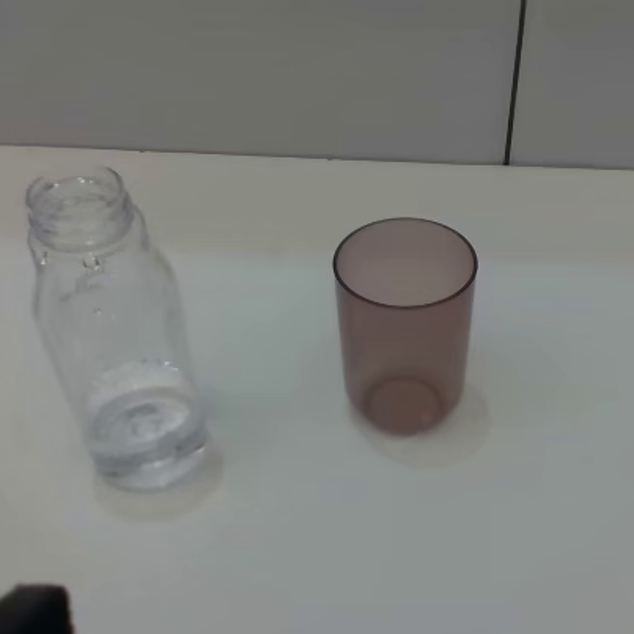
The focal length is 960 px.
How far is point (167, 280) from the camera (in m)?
0.434
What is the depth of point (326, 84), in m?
0.684
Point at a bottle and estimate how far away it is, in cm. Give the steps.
Position in the image: (112, 334)
Edges: (42, 346), (181, 317)
Apparent span = √((181 - 42)² + (346 - 317)²) = 142 px
Real span ≈ 6.2 cm
Distance = focal length × real span / apparent span = 960 × 6.2 / 142 = 41.9 cm
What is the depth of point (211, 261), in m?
0.631
